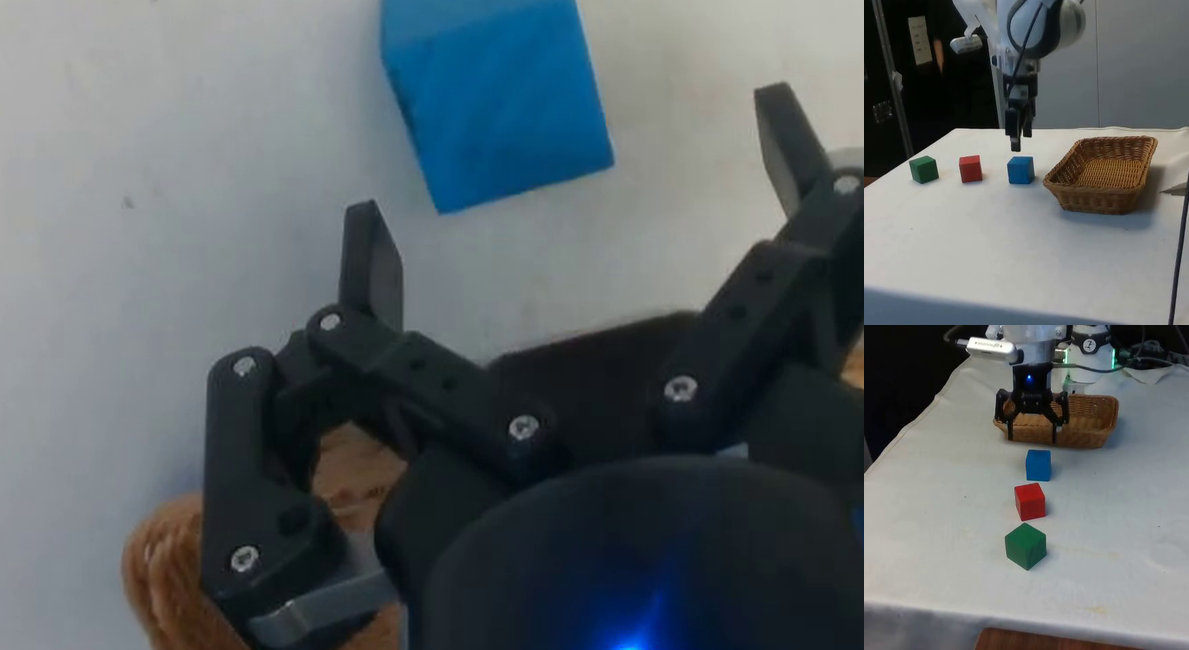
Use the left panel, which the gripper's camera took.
Q1. What is the distance between the camera and the point at 108,529 (mm)? Tell me briefly.
A1. Roughly 429 mm from the viewpoint.

Q2. Based on this photo, what's the distance between the point at 198,384 and the point at 291,120 (mm)? Tell me briefly.
A2. Best guess: 110 mm.

Q3. What is the depth value of the blue cube near 497,69 (mm)? Tell me briefly.
A3. Somewhere near 260 mm.

Q4. need distance the blue cube near 497,69 to the point at 108,529
Report lengths in mm. Tell me briefly.
A4. Around 263 mm, point to point.

Q5. Work out how far the point at 291,120 is from the camera's viewpoint. Report lengths in mm. Tell me briefly.
A5. The camera is 327 mm from the point at 291,120.

Q6. What distance separates the point at 198,384 from the camera (mm)? Tell me briefly.
A6. It's roughly 387 mm from the lens.

Q7. what depth is the point at 380,461 at
Report lengths in mm. Tell me briefly.
A7. Somewhere near 335 mm.

